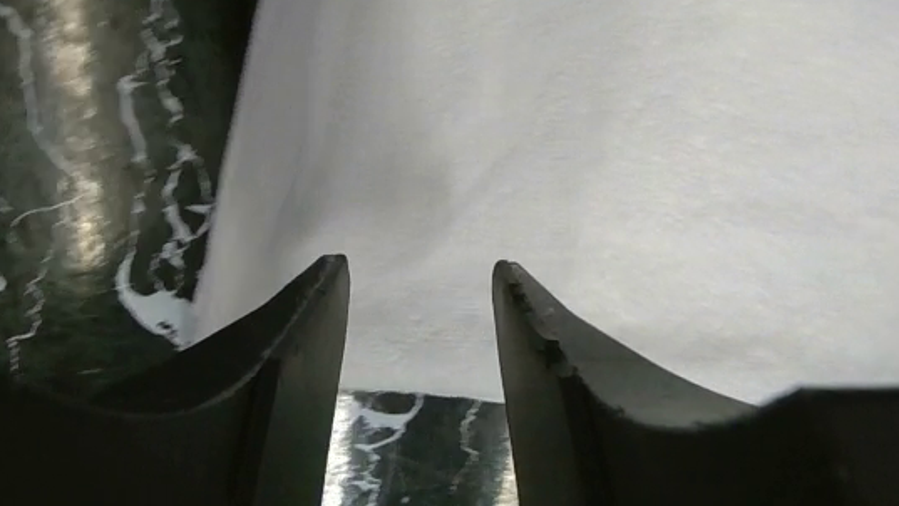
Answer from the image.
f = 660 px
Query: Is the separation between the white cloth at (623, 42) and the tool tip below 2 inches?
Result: no
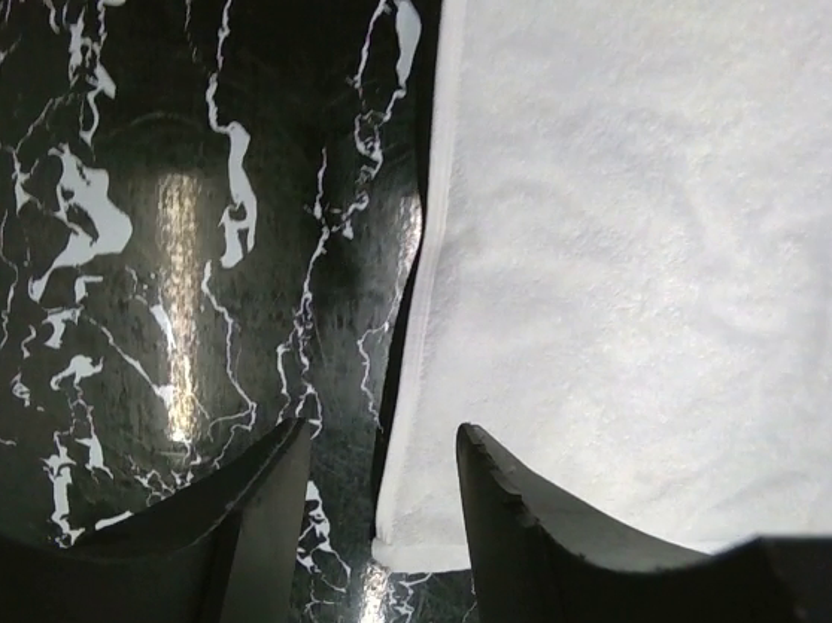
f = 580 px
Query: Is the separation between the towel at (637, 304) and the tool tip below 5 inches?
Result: no
